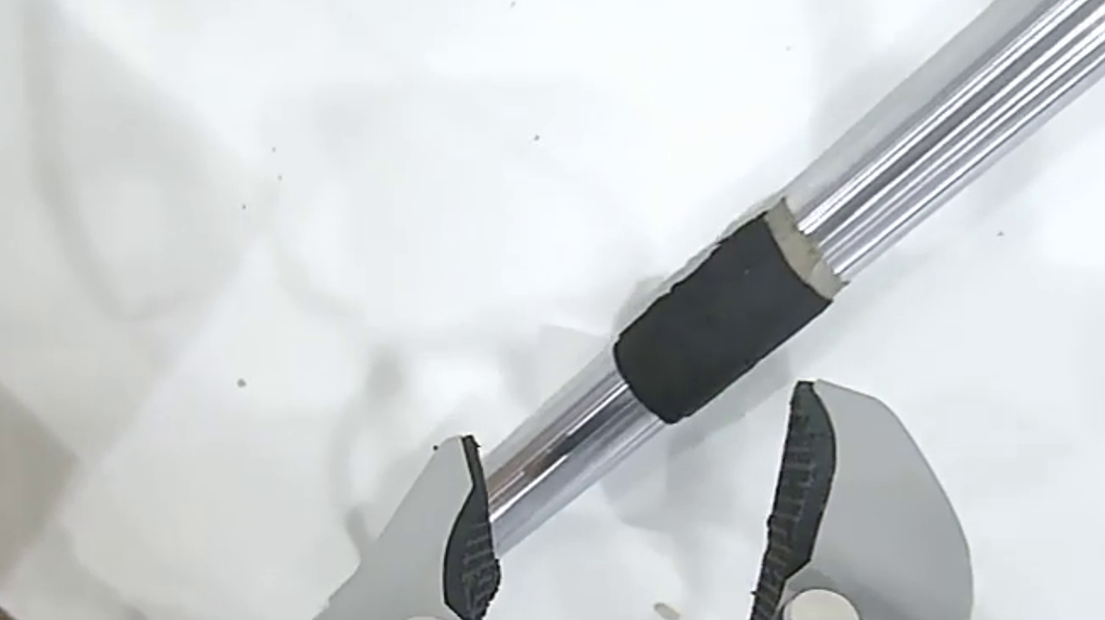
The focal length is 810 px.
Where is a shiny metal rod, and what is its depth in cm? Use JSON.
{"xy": [1044, 22], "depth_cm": 10.8}
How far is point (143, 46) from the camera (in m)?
0.140
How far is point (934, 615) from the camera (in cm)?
8.8
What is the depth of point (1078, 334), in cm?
13.1
